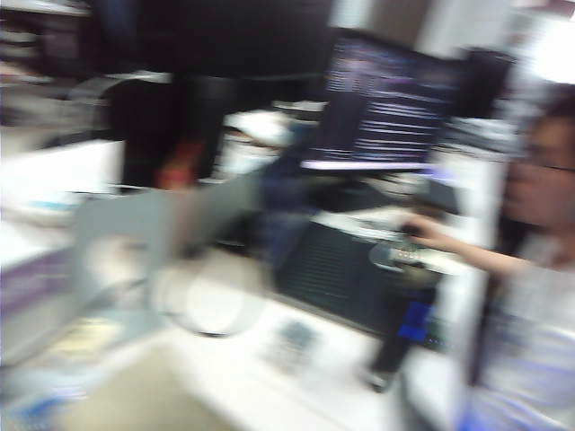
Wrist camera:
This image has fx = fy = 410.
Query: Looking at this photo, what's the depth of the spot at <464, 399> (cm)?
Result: The camera is 77.4 cm from the spot at <464, 399>.
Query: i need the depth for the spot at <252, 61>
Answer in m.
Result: Maybe 1.046 m.
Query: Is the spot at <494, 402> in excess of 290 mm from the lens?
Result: yes
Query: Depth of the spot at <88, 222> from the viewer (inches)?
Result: Close to 22.3 in.
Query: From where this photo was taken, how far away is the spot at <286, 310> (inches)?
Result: It's roughly 32.0 in from the lens.
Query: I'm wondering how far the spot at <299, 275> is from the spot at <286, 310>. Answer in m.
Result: Roughly 0.112 m in a straight line.
